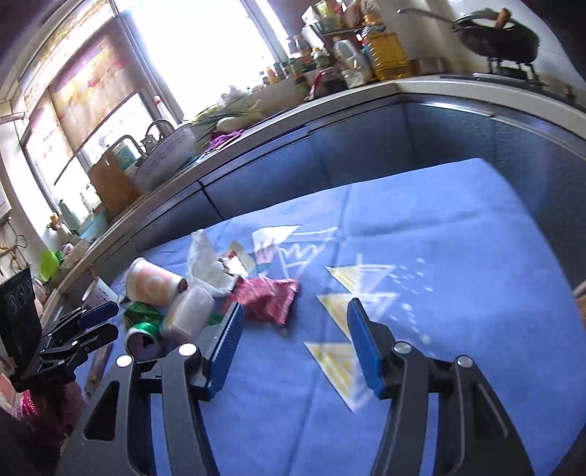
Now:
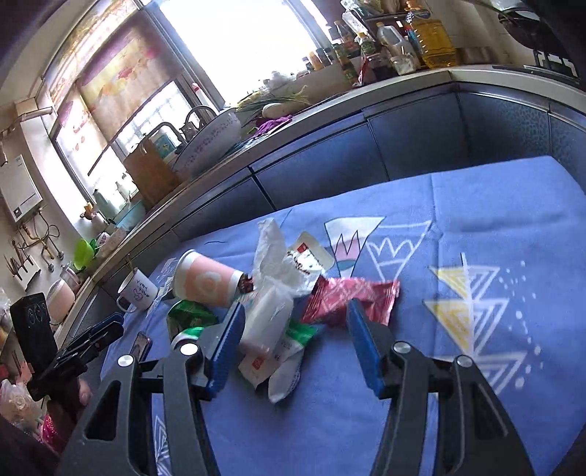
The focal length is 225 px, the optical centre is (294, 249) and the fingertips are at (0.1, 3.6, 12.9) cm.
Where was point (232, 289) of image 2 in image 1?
[172, 290]
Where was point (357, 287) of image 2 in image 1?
[263, 285]
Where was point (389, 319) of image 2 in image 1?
[289, 311]
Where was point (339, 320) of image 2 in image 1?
[251, 313]
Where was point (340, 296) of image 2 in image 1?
[250, 292]
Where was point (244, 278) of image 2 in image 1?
[183, 281]
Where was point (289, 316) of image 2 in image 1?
[209, 310]
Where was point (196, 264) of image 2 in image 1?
[144, 270]
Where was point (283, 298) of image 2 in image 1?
[205, 295]
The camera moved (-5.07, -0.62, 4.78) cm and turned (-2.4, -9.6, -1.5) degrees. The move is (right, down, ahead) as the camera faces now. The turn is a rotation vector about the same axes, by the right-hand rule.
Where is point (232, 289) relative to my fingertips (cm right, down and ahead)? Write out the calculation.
In image 1: (172, 290)
Lens distortion: too large to triangulate
Depth: about 27.0 cm
Right of the camera: about -7.8 cm
Down from the camera: about 4.9 cm
From the fingertips = (right, down, depth) - fingertips = (-7.8, 4.9, 27.0) - (0.1, 3.6, 12.9) = (-7.9, 1.3, 14.1) cm
Would the fingertips close on that exact spot? no
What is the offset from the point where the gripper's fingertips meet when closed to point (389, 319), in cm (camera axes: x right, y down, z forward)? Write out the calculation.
In image 1: (289, 311)
Lens distortion: too large to triangulate
Depth: about 17.6 cm
Right of the camera: about 8.2 cm
Down from the camera: about 6.1 cm
From the fingertips = (right, down, depth) - fingertips = (8.2, 6.1, 17.6) - (0.1, 3.6, 12.9) = (8.1, 2.5, 4.7) cm
Would the fingertips close on that exact spot? no
